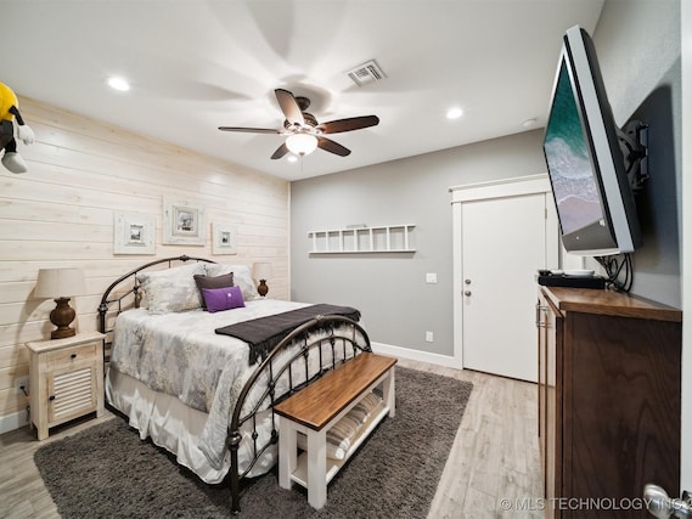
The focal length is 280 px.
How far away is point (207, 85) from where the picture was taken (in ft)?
6.96

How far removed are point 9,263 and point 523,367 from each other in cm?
471

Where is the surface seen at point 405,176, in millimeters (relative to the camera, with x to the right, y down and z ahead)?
(761, -1086, 3759)

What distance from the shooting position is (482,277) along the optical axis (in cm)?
328

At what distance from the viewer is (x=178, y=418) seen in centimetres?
185

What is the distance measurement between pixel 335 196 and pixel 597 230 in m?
3.49

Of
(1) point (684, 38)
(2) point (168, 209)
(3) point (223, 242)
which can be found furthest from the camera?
(3) point (223, 242)

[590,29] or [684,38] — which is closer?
[684,38]

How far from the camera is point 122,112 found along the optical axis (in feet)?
8.06

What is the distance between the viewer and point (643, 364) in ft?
2.62

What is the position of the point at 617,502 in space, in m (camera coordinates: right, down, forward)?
(0.74, 0.67, 0.82)

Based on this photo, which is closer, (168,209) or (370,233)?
(168,209)

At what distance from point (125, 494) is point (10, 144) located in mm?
1819

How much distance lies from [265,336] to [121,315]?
1.71 meters

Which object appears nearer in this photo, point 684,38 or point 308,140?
point 684,38

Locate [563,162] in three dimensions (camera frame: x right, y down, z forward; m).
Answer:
(1.02, -0.46, 1.40)

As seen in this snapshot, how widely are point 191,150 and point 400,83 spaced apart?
8.41 feet

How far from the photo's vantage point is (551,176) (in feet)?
5.55

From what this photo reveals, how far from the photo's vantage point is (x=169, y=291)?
2.61 m

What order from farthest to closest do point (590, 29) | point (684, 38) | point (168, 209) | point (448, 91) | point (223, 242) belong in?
1. point (223, 242)
2. point (168, 209)
3. point (448, 91)
4. point (590, 29)
5. point (684, 38)

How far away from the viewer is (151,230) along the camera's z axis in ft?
9.77

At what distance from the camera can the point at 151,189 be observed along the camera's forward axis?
2988mm

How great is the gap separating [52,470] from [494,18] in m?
3.75
